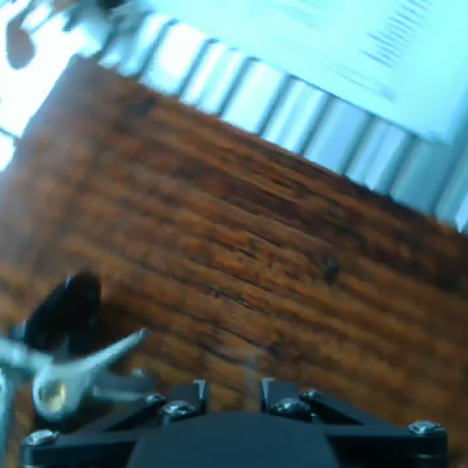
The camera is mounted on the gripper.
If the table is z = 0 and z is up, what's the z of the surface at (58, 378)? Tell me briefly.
Measured up from the table, the surface at (58, 378) is at 17.3 cm.
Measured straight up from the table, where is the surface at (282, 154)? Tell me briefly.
Relative to the table, the height of the surface at (282, 154) is 0.0 cm.
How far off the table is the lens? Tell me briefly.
The lens's height over the table is 48.8 cm.
